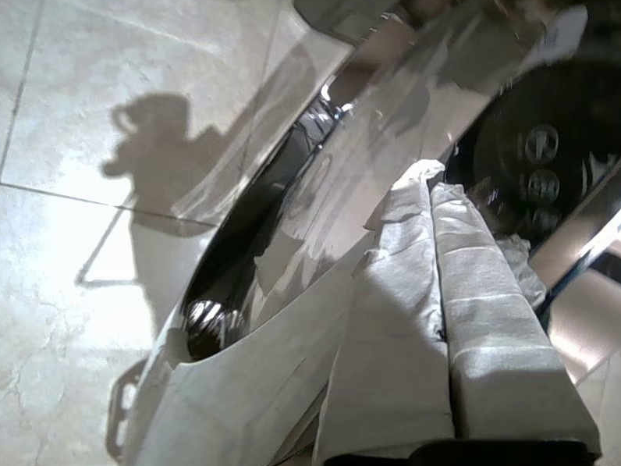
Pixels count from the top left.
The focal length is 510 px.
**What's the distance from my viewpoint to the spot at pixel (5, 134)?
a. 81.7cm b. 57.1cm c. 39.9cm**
a

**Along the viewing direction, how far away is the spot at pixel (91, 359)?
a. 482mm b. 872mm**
b

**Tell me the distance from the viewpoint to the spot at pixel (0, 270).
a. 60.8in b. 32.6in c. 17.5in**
b

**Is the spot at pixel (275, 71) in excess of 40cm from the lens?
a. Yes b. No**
a

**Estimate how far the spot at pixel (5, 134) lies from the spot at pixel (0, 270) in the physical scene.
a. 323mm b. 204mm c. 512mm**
b

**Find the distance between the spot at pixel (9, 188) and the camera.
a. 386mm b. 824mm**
b

